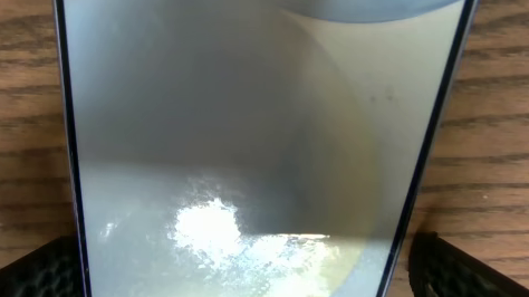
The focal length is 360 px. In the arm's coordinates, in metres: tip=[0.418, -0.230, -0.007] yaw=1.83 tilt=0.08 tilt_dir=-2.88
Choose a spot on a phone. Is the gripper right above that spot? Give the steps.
Phone: pixel (262, 40)
Where the gripper would land: (236, 257)
Error right in the picture ≈ 0.006 m
Error up in the picture ≈ 0.056 m
Picture right, in the arm's axes = (cos(yaw), sin(yaw)) = (cos(1.83), sin(1.83)) = (-0.256, 0.967)
Picture up, in the arm's axes = (-sin(yaw), cos(yaw)) = (-0.967, -0.256)
Move = error right × picture right + error up × picture up = 0.006 × (-0.256, 0.967) + 0.056 × (-0.967, -0.256) = (-0.056, -0.009) m
New position = tip + move = (0.418, -0.230) + (-0.056, -0.009) = (0.362, -0.239) m
Distance to move = √((-0.056)² + (-0.009)²) = 0.057 m
Lined up (within 0.02 m)? 0.057 ≥ 0.02, so no
